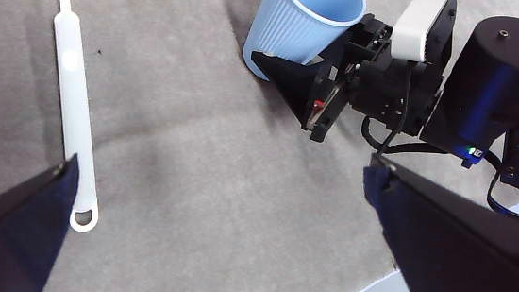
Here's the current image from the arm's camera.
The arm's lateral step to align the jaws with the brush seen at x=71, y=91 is 0.112m left.
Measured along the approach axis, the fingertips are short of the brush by 0.178m.
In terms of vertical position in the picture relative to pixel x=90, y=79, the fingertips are further down.
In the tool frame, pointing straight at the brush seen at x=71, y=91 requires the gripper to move down.
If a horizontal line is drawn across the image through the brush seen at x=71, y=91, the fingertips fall below it.
